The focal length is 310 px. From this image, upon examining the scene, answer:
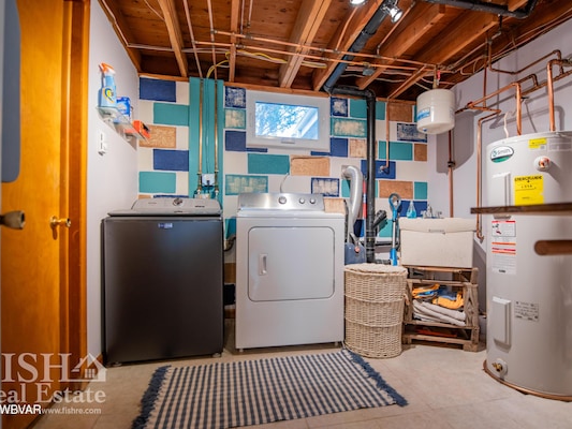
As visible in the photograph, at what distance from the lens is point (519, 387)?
166 centimetres

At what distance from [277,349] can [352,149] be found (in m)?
2.01

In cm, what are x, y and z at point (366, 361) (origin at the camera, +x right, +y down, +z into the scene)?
(54, 98, 206)

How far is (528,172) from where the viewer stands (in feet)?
5.44

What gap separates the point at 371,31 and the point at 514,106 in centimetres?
131

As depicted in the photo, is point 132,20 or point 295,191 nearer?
point 132,20

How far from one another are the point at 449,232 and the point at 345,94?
1689 mm

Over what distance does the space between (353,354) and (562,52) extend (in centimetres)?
249

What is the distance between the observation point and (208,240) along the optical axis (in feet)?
6.91

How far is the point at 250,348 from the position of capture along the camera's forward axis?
2224 millimetres

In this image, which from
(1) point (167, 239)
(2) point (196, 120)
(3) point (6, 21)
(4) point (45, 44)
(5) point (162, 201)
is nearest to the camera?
(3) point (6, 21)

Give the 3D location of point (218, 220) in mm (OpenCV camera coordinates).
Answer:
(-446, 39, 2124)

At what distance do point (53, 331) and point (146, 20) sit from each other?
83.4 inches

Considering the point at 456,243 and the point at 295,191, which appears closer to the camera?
the point at 456,243

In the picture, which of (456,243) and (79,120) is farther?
(456,243)

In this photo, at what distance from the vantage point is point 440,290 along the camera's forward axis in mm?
2508

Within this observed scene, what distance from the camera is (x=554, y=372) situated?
61.7 inches

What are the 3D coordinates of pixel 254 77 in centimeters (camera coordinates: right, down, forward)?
(-29, -133, 306)

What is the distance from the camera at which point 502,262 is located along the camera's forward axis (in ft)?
5.80

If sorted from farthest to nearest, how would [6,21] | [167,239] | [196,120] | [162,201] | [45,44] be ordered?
[196,120] → [162,201] → [167,239] → [45,44] → [6,21]

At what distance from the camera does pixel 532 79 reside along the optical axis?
2.21m

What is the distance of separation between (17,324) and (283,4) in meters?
2.30

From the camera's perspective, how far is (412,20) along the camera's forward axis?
7.18 ft
